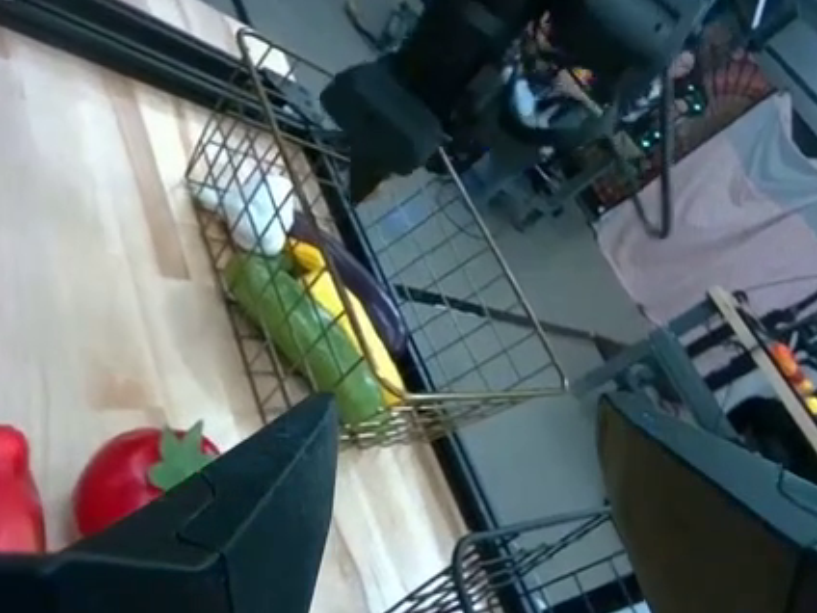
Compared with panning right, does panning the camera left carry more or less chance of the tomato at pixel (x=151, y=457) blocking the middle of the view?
More.
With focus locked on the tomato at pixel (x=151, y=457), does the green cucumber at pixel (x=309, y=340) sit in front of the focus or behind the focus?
Behind the focus.
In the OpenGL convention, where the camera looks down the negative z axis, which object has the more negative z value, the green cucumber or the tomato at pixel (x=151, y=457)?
The green cucumber.
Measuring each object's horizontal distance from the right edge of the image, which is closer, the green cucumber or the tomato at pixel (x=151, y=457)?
The green cucumber.
